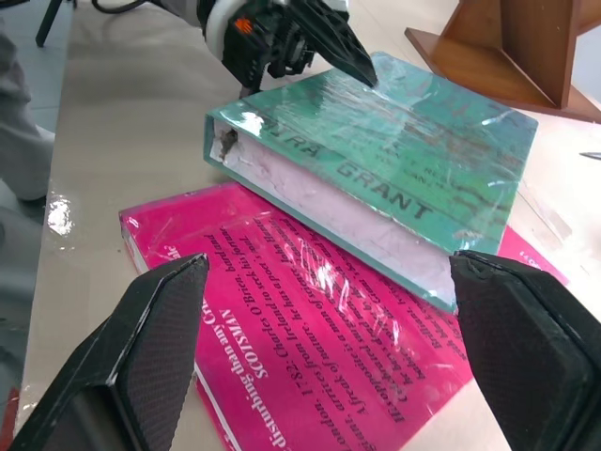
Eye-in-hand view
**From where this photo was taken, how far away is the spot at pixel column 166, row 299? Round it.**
7 cm

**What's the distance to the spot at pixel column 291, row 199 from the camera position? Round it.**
20 cm

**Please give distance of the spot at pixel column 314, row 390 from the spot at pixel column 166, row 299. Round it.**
9 cm

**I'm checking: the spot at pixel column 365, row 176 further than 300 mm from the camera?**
Nope

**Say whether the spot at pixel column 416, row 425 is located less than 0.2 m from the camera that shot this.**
Yep

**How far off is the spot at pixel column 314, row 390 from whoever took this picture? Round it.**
14 cm

